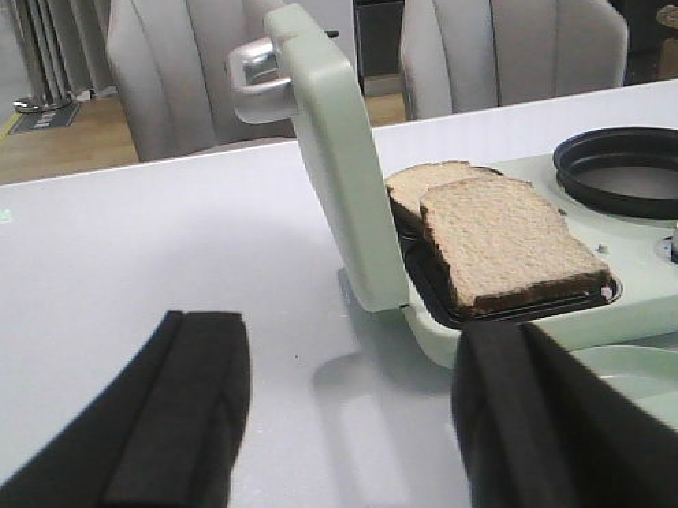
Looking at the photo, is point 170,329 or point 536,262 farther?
point 536,262

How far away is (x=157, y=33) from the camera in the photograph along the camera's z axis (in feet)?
5.261

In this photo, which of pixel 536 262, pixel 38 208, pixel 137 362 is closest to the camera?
pixel 137 362

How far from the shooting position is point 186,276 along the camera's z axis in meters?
0.650

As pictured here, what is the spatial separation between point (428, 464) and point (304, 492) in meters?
0.078

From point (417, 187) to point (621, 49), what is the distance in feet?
3.069

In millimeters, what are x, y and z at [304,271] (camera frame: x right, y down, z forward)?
(-33, 16, 639)

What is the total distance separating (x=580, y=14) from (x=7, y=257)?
3.806ft

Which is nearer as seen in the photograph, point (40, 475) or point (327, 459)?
point (40, 475)

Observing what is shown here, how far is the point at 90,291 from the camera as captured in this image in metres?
0.643

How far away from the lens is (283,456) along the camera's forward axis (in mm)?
445

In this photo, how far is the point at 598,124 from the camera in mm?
890

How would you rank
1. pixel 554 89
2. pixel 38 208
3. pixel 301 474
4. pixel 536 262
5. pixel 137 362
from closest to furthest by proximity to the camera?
pixel 137 362 → pixel 301 474 → pixel 536 262 → pixel 38 208 → pixel 554 89

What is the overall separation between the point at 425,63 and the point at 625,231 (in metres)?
0.884

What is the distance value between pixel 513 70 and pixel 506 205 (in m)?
1.002

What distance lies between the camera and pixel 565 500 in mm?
80

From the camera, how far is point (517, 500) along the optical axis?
81 mm

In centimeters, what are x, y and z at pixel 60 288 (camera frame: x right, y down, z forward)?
(-26.4, 3.2, 65.0)

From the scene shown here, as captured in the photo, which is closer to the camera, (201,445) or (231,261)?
(201,445)

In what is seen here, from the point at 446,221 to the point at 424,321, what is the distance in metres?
0.095

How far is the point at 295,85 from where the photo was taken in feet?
1.233

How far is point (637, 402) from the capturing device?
448mm

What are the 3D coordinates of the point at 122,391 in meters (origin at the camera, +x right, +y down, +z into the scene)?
(-0.029, 0.018, 0.092)
